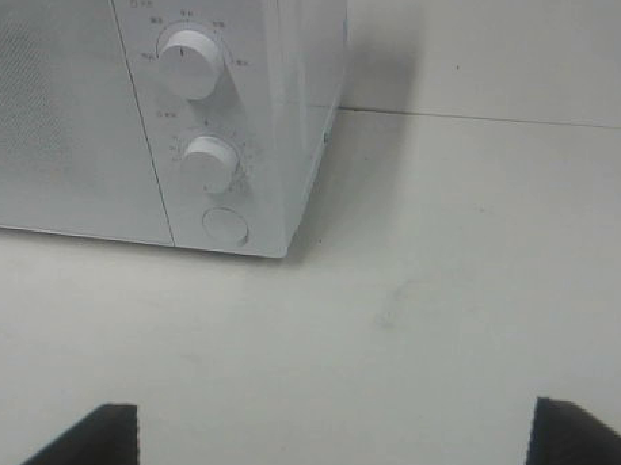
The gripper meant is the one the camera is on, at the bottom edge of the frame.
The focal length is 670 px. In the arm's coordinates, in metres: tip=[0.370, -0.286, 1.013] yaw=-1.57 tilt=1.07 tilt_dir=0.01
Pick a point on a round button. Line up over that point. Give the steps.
Round button: at (210, 162)
Where the gripper would land: below the picture
Error right in the picture: about -0.079 m
Error up in the picture: about 0.300 m
Picture right, in the arm's axes = (cos(yaw), sin(yaw)) = (cos(-1.57), sin(-1.57)) = (0.001, -1.000)
Picture up, in the arm's axes = (-sin(yaw), cos(yaw)) = (1.000, 0.001)
Move = error right * picture right + error up * picture up = -0.079 * (0.001, -1.000) + 0.300 * (1.000, 0.001) = (0.300, 0.079) m
Goal = tip + move = (0.370, -0.286) + (0.300, 0.079) = (0.670, -0.207) m
Distance to move = sqrt(0.300^2 + 0.079^2) = 0.310 m
Lined up before the move (within 0.02 m)? 0.310 >= 0.02, so no
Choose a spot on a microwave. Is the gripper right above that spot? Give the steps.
Microwave: at (156, 110)
Where the gripper would land: below the picture
Error right in the picture: about -0.114 m
Error up in the picture: about 0.325 m
Picture right, in the arm's axes = (cos(yaw), sin(yaw)) = (cos(-1.57), sin(-1.57)) = (0.001, -1.000)
Picture up, in the arm's axes = (-sin(yaw), cos(yaw)) = (1.000, 0.001)
Move = error right * picture right + error up * picture up = -0.114 * (0.001, -1.000) + 0.325 * (1.000, 0.001) = (0.325, 0.114) m
Goal = tip + move = (0.370, -0.286) + (0.325, 0.114) = (0.695, -0.172) m
Distance to move = sqrt(0.325^2 + 0.114^2) = 0.344 m
Lined up (within 0.02 m)? 0.344 >= 0.02, so no
